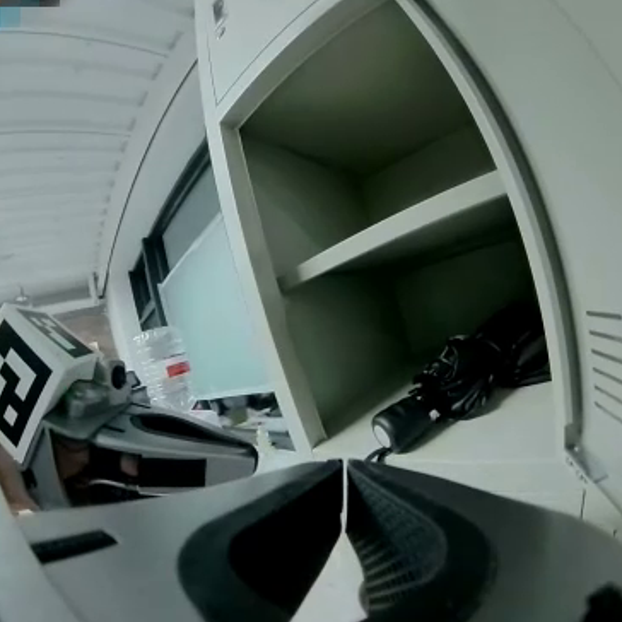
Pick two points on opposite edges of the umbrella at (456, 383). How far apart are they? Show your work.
True size: about 7.1 cm
Opposite edges: (440, 352), (472, 415)
Size in the image = sqrt((472 - 440)^2 + (415 - 352)^2) = 71 px
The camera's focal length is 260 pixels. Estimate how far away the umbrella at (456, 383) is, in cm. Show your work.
Depth = focal length * true size / size in the image = 260 * 7.1 / 71 = 26.0 cm
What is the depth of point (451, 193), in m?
0.19
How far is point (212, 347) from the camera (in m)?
1.94
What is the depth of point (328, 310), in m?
0.39
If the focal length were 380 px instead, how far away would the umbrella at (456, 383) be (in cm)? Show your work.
Depth = focal length * true size / size in the image = 380 * 7.1 / 71 = 38.0 cm
